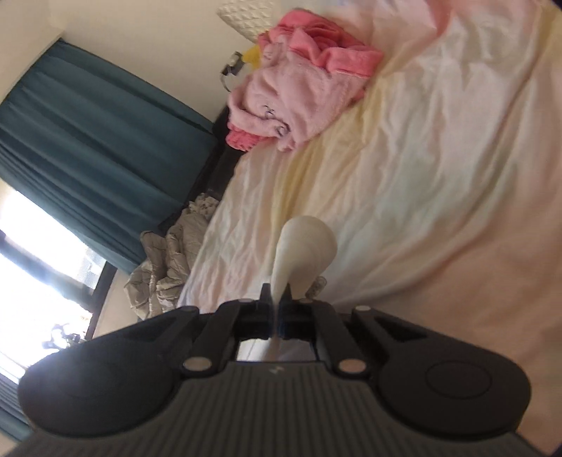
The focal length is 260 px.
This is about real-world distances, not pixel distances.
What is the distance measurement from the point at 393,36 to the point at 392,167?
273mm

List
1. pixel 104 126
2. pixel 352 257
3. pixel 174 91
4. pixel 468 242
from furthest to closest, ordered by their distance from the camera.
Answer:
pixel 174 91 > pixel 104 126 > pixel 352 257 > pixel 468 242

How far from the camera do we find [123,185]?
1498mm

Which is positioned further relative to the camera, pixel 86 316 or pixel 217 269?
pixel 86 316

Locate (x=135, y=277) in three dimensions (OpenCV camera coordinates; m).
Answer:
(-0.788, 0.284, 1.312)

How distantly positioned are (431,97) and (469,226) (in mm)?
165

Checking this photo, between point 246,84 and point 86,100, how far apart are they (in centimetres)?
151.5

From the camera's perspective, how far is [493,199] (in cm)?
14.3

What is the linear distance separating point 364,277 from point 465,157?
144 mm

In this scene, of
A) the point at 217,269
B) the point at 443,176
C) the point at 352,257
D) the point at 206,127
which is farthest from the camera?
the point at 206,127

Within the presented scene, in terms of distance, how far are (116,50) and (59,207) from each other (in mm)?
1155

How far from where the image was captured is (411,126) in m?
0.252

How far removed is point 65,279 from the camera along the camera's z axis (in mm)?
1368

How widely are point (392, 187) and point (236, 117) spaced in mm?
561

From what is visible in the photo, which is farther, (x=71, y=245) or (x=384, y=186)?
(x=71, y=245)

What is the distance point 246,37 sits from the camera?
0.962 m

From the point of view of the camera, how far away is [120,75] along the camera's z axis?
1479mm

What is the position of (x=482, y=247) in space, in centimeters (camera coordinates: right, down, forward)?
(14.5, 1.4, 14.3)

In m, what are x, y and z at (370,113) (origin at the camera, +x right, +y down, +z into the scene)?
(0.136, -0.164, 0.338)

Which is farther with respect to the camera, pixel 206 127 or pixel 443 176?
pixel 206 127

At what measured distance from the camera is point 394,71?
305 mm

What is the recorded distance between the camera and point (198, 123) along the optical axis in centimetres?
181.9

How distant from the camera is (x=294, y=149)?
0.539 m
